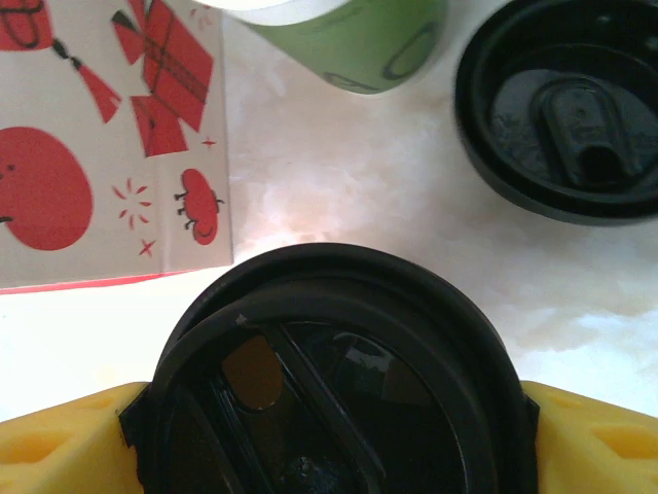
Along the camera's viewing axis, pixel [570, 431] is 6.7 cm out.
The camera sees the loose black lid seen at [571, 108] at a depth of 14.7 cm.
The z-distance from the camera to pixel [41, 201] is 12.7 cm.
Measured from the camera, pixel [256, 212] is 22.2 cm away.
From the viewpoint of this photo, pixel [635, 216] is 11.7 cm away.
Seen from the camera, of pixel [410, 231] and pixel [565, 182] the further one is pixel [410, 231].
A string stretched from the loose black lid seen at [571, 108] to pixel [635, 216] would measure 5.2 cm.
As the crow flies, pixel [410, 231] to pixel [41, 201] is 14.5 cm.
